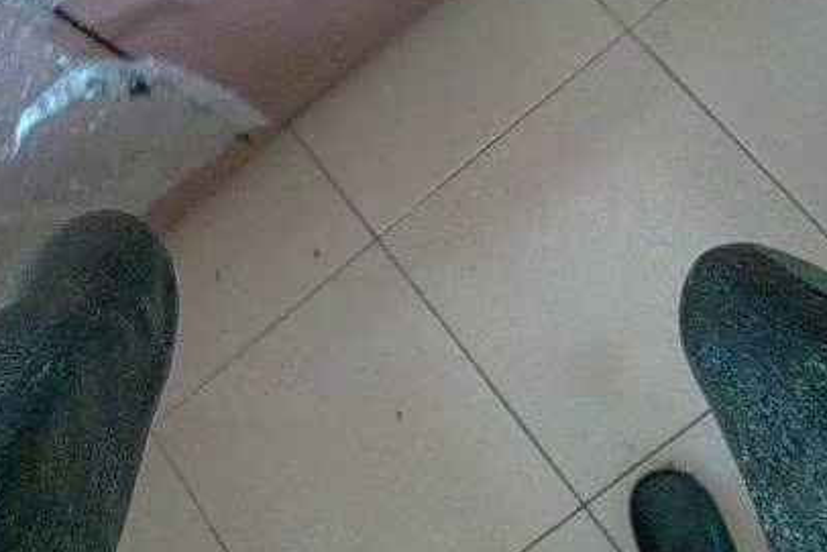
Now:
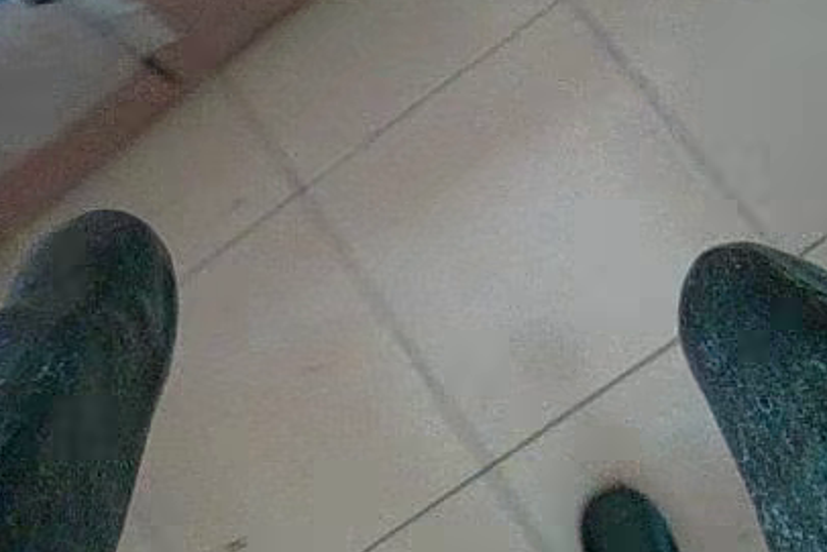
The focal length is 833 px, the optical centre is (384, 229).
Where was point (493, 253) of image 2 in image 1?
[574, 290]
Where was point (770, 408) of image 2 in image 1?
on the gripper
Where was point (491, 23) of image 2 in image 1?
[556, 64]
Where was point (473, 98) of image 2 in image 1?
[543, 138]
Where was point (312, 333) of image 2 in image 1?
[398, 378]
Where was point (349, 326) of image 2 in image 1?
[435, 370]
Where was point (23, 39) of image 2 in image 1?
[118, 116]
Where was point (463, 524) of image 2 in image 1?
out of view
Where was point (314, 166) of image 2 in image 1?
[389, 214]
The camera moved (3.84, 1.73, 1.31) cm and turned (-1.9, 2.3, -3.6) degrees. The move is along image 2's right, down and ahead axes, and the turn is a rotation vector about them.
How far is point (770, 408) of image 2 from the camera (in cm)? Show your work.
Match in image 1: it moves with the camera, so can't triangulate
Estimated depth ~ 8.1 cm
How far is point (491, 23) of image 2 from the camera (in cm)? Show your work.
Match in image 1: (556, 64)
Lens distortion: small
With the camera's turn undone = (556, 64) rotated by (1.9, -2.3, 3.6) degrees = (533, 47)
Disparity in x = 533 - 491 = 42 px
Pixels from centre = 533 - 384 = 149 px
Depth = (focal length * move right - pixels from centre * move ahead) / disparity = (833 * 3.84 - 149 * 1.31) / 42 = (3198.72 - 195.19) / 42 = 3003.53 / 42 = 71.5 cm
